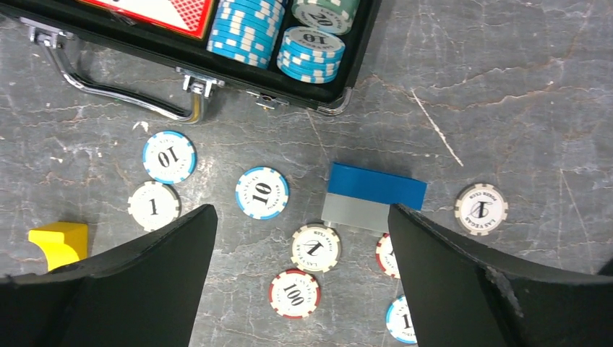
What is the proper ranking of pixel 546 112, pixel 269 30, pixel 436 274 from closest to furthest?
pixel 436 274, pixel 269 30, pixel 546 112

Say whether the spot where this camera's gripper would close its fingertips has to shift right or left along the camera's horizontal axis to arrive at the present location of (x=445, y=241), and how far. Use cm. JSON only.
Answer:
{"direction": "right", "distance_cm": 4.4}

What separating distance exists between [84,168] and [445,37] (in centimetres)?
29.0

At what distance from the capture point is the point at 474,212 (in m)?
0.23

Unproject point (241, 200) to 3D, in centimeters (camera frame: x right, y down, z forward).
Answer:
(-4.8, 2.0, 23.7)

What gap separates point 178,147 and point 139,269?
0.554 feet

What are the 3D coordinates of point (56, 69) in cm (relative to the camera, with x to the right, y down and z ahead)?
(-18.5, -7.9, 23.0)

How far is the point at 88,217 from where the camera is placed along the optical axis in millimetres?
243

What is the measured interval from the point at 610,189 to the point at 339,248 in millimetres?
210

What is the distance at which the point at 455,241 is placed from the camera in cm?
9.5

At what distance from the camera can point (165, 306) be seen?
0.09m

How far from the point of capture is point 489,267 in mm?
73

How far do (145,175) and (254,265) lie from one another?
0.11 m

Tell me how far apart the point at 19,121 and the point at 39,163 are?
0.04m

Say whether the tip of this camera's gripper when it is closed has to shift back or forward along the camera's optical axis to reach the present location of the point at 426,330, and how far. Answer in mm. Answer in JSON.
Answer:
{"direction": "back", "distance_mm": 45}

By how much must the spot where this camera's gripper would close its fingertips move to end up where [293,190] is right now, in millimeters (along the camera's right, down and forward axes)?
(-8, -5, 89)

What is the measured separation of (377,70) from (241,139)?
11.3 centimetres

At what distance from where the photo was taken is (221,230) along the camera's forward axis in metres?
0.24

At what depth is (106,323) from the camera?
0.220ft

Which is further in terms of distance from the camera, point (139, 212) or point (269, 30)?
point (139, 212)

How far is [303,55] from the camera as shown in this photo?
188mm

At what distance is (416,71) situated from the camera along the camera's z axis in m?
0.23

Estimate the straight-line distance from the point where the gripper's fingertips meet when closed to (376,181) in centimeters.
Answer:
7.4

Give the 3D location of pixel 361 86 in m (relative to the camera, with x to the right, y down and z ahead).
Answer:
(0.042, -0.065, 0.230)

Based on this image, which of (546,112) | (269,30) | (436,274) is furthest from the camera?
(546,112)

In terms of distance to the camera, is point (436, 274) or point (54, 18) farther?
point (54, 18)

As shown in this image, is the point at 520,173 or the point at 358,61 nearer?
the point at 358,61
